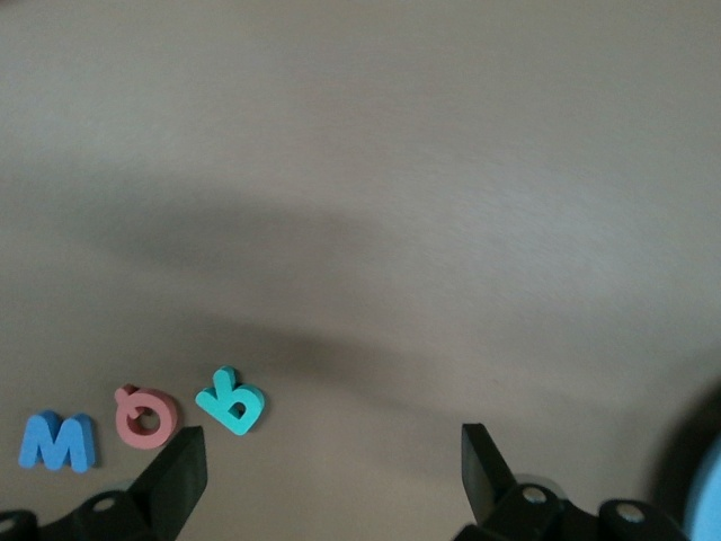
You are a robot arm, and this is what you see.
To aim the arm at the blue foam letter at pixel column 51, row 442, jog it 6.5 in left and 1.8 in down.
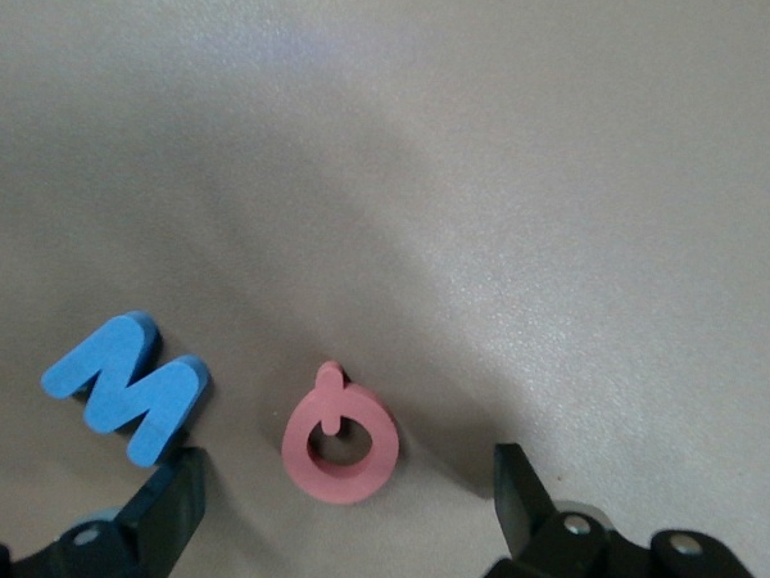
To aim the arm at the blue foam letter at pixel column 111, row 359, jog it 2.5 in left and 1.5 in up.
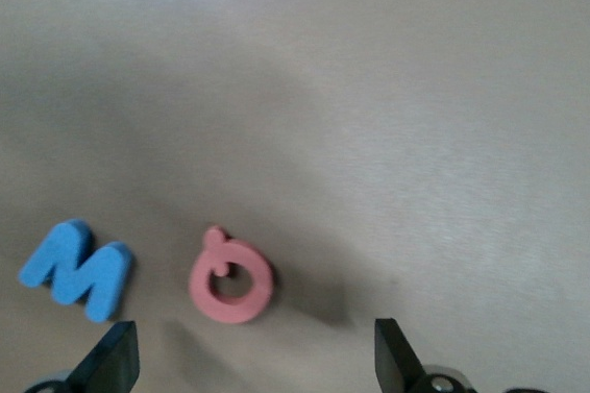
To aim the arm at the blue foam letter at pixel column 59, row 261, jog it 3.1 in left and 1.1 in up.
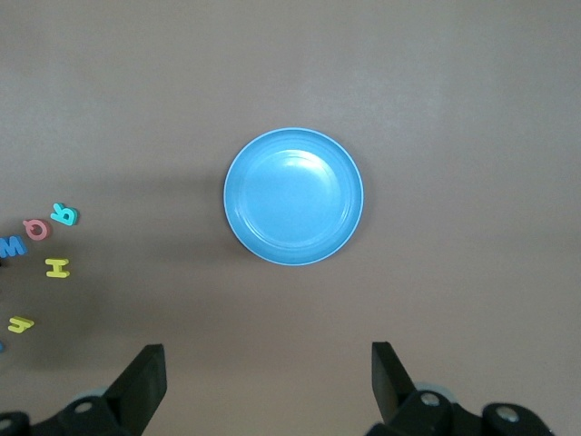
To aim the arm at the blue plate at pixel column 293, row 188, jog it 0.6 in right and 2.5 in up.
